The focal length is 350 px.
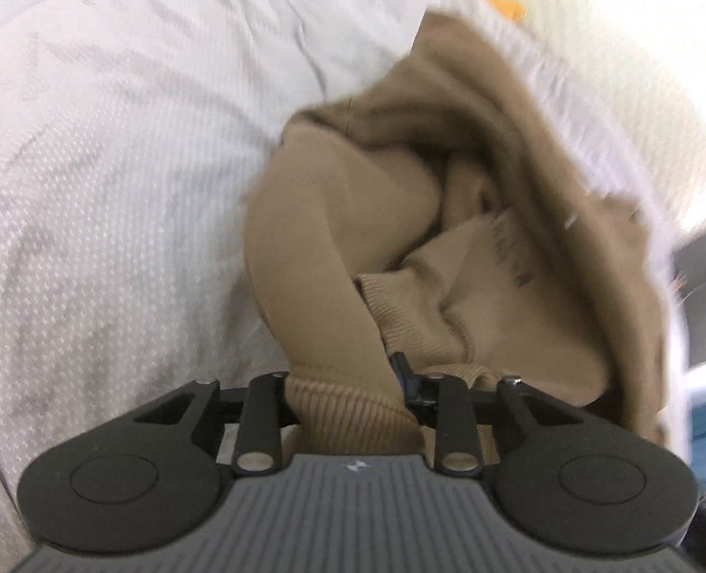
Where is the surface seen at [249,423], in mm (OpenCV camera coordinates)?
(-25, 33, 76)

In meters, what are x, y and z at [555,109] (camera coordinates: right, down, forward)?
(0.471, -0.413, 0.637)

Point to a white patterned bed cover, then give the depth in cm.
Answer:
(104,196), 16.6 cm

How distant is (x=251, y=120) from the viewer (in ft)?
0.819

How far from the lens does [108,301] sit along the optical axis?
0.493 ft

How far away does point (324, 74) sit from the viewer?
0.334 m

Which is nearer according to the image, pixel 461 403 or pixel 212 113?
pixel 461 403

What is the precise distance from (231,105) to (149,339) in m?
0.196

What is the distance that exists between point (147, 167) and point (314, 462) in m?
0.210

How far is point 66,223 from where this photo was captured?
14.7 centimetres

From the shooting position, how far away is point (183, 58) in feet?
0.786

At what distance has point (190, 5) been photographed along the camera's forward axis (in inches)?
10.93

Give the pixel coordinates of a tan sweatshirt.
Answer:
(476, 247)

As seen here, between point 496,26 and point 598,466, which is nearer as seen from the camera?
point 598,466

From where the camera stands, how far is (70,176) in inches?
6.06

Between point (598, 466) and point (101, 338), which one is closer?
point (598, 466)

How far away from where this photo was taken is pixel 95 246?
155 mm

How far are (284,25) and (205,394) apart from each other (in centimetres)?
44.2

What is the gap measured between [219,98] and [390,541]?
0.301 metres
